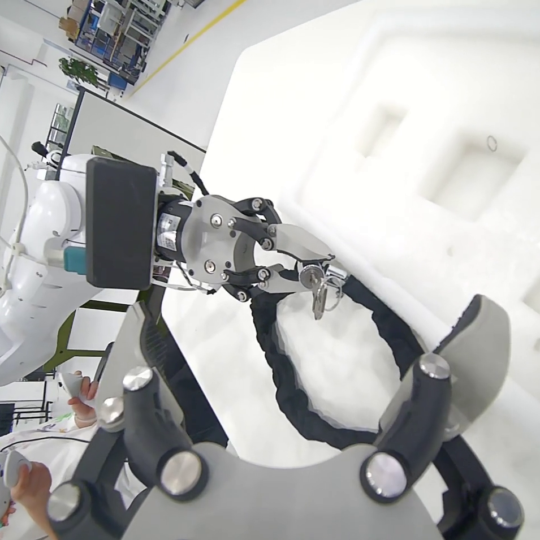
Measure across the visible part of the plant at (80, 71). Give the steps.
Physical size ≈ 68.1 cm
Endpoints: (59, 64), (97, 77)
Apparent size = √((97 - 59)² + (77 - 64)²) = 40 px
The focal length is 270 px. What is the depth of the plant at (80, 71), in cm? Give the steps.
Depth = focal length · physical size / apparent size = 270 · 68.1 / 40 = 459.7 cm
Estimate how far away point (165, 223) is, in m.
0.212
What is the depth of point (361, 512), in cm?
5.1
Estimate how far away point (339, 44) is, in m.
0.312
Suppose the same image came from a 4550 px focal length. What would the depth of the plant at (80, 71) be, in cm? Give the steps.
Depth = focal length · physical size / apparent size = 4550 · 68.1 / 40 = 7746.4 cm
